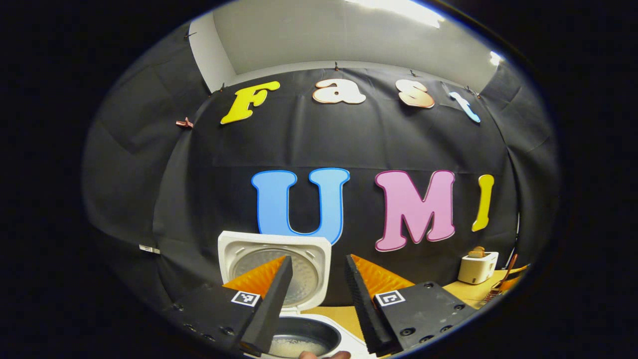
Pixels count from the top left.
**Question:** Depth to the surface at (443, 128), please. Say it as you would aloud.
**Answer:** Fifty-two centimetres

**Question:** I'm trying to figure out if the surface at (350, 64) or the surface at (203, 269) is closer to the camera. Which?
**Answer:** The surface at (203, 269)

**Question:** From where the camera is, is the surface at (423, 272) the more distant one compared to the surface at (322, 82)? (yes/no)
**Answer:** No

